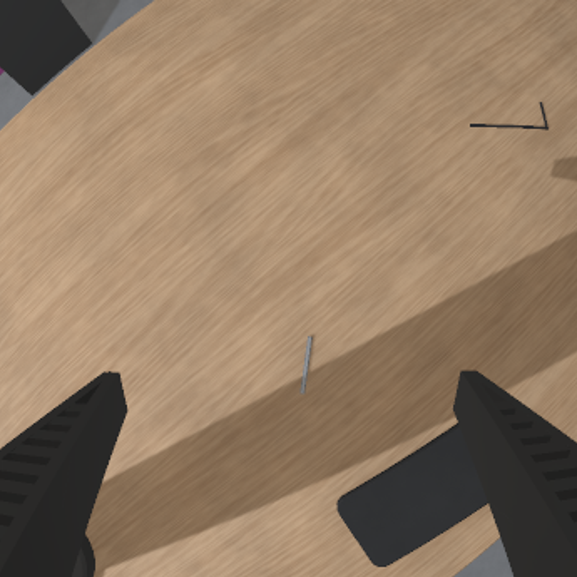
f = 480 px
1. Compute the lateral displacement of the driver bit at (306, 365) from the center of the fingertips. In centimeters, please. Use signs: + is right.
1.1
2. What lateral and vertical jog brings the TCP onto the line toward the phone at (413, 499)? In centimeters, please. Count right and down as positive.
[9.2, 21.4]
3. Work out how far the gripper fingertips are from the hex key at (515, 126). In centimeters, please.
36.9
